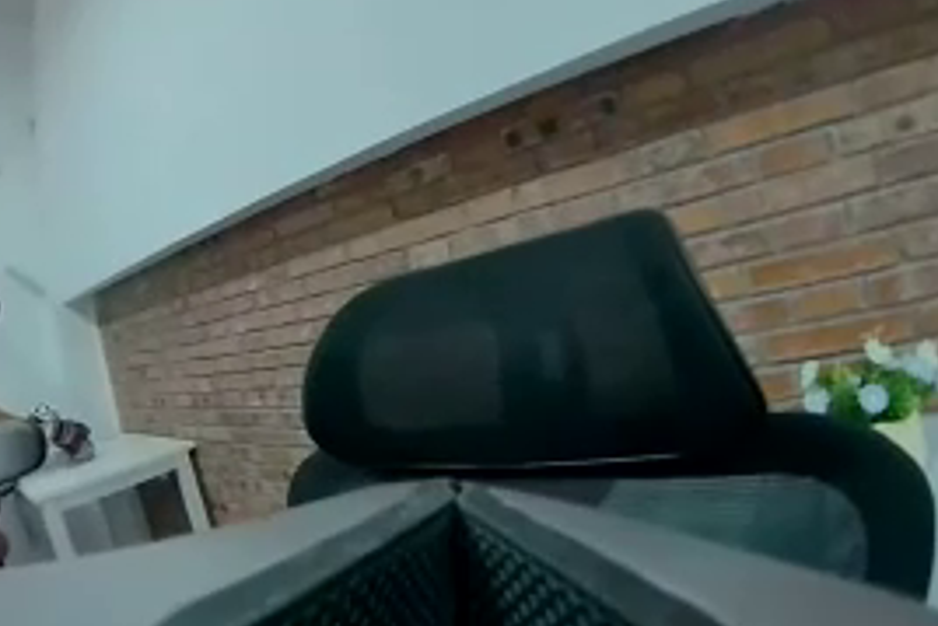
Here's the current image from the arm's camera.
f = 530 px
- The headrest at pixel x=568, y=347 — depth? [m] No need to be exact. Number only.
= 0.32
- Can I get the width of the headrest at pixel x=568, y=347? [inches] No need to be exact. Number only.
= 6
